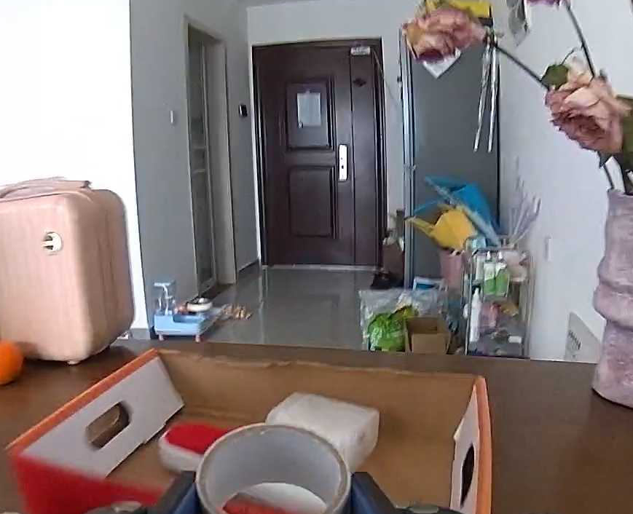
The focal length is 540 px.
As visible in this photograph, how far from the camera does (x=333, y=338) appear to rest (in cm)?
323.7

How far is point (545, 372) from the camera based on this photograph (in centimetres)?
65.3

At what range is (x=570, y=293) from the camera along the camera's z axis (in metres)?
1.566

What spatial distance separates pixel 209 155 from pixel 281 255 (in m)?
1.352

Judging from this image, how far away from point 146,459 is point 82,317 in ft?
0.944

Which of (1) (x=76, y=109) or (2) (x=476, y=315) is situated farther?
(1) (x=76, y=109)

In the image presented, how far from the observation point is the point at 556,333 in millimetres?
1692

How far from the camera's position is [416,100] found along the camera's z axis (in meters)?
3.084

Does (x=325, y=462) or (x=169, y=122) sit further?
(x=169, y=122)

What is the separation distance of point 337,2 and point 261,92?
1.138 m

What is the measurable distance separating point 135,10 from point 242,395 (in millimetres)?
2970

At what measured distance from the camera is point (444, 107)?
3.056 m

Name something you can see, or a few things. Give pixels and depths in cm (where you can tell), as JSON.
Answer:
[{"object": "red-and-white brush", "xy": [187, 440], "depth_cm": 43.8}, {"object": "white block", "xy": [325, 418]}, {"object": "open orange cardboard box", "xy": [475, 443]}, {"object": "pink case", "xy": [34, 269], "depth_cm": 66.4}]

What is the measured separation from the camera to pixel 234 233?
453.3cm

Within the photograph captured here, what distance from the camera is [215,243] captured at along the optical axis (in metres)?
4.424

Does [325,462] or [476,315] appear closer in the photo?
[325,462]

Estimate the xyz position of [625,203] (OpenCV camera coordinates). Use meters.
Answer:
(0.339, -0.073, 0.530)

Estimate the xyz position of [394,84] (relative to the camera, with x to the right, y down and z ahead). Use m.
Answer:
(0.715, -1.587, 4.758)
